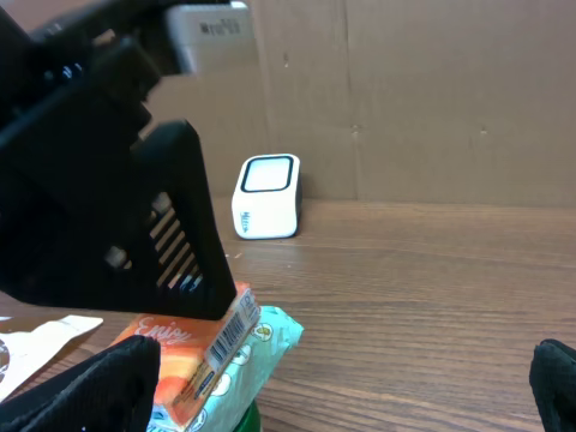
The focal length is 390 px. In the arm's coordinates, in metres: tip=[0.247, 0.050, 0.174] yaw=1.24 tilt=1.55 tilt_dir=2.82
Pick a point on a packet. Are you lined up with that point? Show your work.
Packet: at (16, 343)
Going straight down, the gripper lands: below the image
Error right in the image ≈ -0.314 m
Error up in the image ≈ 0.190 m
Image right, in the arm's axes = (cos(yaw), sin(yaw)) = (cos(1.24), sin(1.24)) = (0.325, 0.946)
Image up, in the arm's axes = (-sin(yaw), cos(yaw)) = (-0.946, 0.325)
Move = error right × image right + error up × image up = -0.314 × (0.325, 0.946) + 0.190 × (-0.946, 0.325) = (-0.282, -0.235) m
Goal = tip + move = (0.247, 0.050) + (-0.282, -0.235) = (-0.035, -0.185) m
Length of the move = √((-0.282)² + (-0.235)²) = 0.367 m
Lined up (within 0.02 m)? 0.367 ≥ 0.02, so no
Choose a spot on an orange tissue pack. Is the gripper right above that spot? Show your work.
Orange tissue pack: at (199, 342)
Going straight down, the gripper lands: below the image
Error right in the image ≈ -0.074 m
Error up in the image ≈ 0.068 m
Image right, in the arm's axes = (cos(yaw), sin(yaw)) = (cos(1.24), sin(1.24)) = (0.325, 0.946)
Image up, in the arm's axes = (-sin(yaw), cos(yaw)) = (-0.946, 0.325)
Move = error right × image right + error up × image up = -0.074 × (0.325, 0.946) + 0.068 × (-0.946, 0.325) = (-0.088, -0.048) m
Goal = tip + move = (0.247, 0.050) + (-0.088, -0.048) = (0.159, 0.002) m
Length of the move = √((-0.088)² + (-0.048)²) = 0.100 m
Lined up (within 0.02 m)? 0.100 ≥ 0.02, so no
